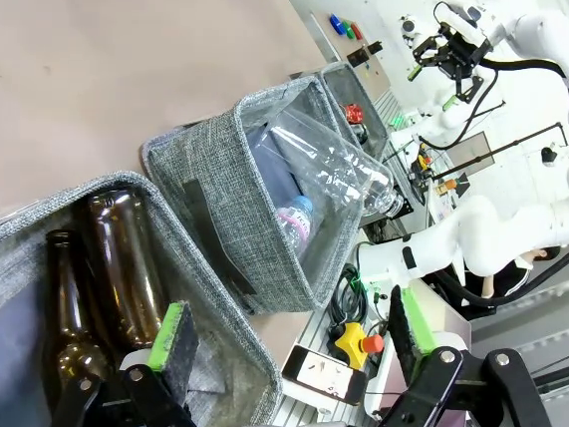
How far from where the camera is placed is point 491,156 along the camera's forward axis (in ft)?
7.12

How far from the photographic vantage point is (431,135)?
1827 millimetres

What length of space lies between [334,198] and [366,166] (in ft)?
0.21

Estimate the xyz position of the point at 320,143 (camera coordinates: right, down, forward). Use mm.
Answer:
(51, -100, 506)

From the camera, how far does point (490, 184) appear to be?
111.47 inches

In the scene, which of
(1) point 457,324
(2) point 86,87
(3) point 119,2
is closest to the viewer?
(2) point 86,87

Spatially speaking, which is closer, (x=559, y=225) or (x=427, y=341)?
(x=427, y=341)

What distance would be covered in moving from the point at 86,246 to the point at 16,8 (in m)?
0.27

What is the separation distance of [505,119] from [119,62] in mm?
3027

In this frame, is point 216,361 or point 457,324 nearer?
point 216,361

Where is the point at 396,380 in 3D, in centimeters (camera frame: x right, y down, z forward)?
(27.9, 41.5, 80.6)

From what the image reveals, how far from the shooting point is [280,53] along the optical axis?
719 millimetres

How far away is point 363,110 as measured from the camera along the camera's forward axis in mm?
874

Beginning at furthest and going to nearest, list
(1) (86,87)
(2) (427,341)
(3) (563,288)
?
(3) (563,288)
(1) (86,87)
(2) (427,341)

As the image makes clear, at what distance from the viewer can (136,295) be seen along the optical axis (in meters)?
0.23

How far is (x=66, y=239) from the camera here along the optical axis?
22.7 cm

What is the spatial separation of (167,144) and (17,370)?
9.75 inches

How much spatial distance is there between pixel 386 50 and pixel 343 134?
8.302ft

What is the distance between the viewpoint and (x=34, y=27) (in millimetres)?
268

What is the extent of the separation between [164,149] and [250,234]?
122mm

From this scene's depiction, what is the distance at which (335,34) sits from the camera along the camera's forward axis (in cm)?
192.8

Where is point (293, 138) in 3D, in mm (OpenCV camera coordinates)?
(13, -107, 506)

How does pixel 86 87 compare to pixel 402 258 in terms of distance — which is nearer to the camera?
pixel 86 87
